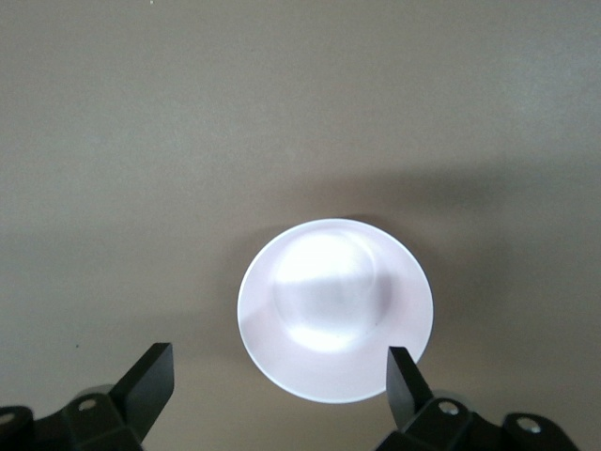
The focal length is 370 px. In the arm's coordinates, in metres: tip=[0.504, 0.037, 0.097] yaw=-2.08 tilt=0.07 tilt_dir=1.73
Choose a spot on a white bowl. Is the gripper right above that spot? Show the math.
White bowl: pixel (334, 291)
Spot straight below the gripper: (296, 297)
Error right in the image: about 0.028 m
Error up in the image: about 0.004 m
Image right, in the arm's axes = (cos(yaw), sin(yaw)) = (cos(-2.08), sin(-2.08)) = (-0.487, -0.873)
Image up, in the arm's axes = (-sin(yaw), cos(yaw)) = (0.873, -0.487)
Move = error right * image right + error up * image up = 0.028 * (-0.487, -0.873) + 0.004 * (0.873, -0.487) = (-0.010, -0.026) m
Target = tip + move = (0.504, 0.037) + (-0.010, -0.026) = (0.494, 0.011) m
Length of the move = sqrt((-0.010)^2 + (-0.026)^2) = 0.028 m
Lined up (within 0.02 m)? 0.028 >= 0.02, so no
